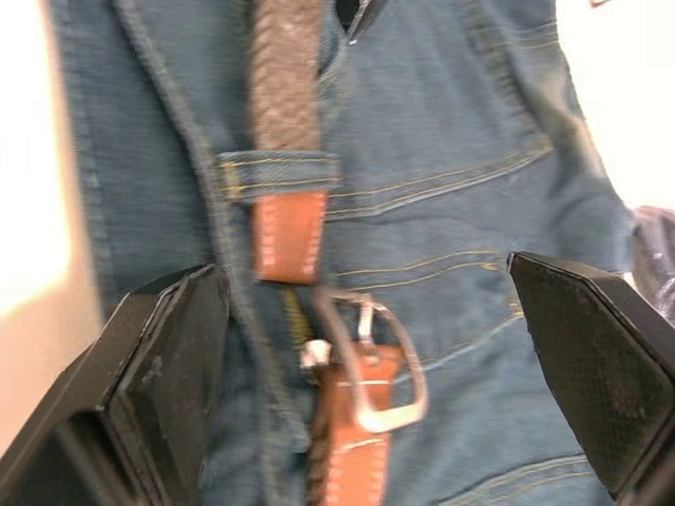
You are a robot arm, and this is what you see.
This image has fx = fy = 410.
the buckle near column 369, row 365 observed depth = 11.8 centimetres
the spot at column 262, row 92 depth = 12.8 centimetres
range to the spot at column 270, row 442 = 10.7 centimetres
